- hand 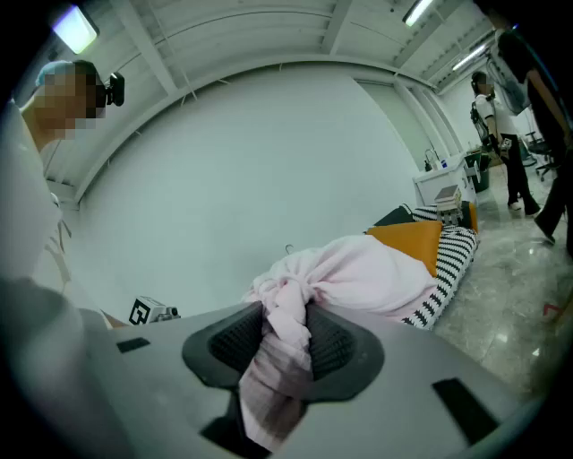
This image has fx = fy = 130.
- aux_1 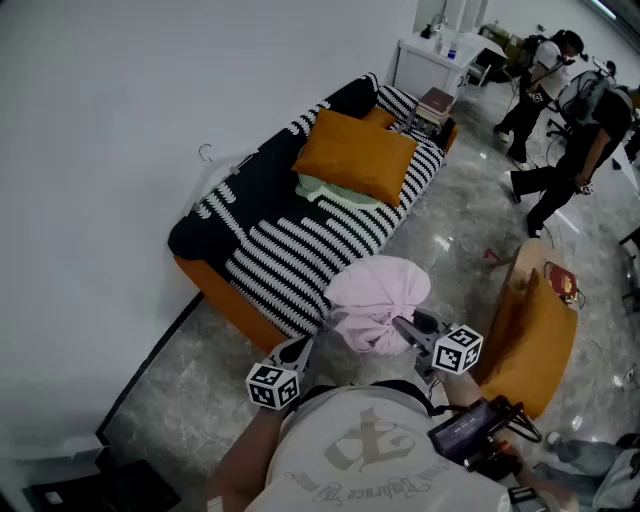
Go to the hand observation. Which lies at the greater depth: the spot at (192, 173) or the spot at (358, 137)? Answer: spot at (358, 137)
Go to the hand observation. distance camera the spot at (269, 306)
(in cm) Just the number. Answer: 10.0
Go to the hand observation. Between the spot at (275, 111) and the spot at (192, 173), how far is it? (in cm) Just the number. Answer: 91.5
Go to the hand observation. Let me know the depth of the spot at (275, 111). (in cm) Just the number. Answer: 99.9
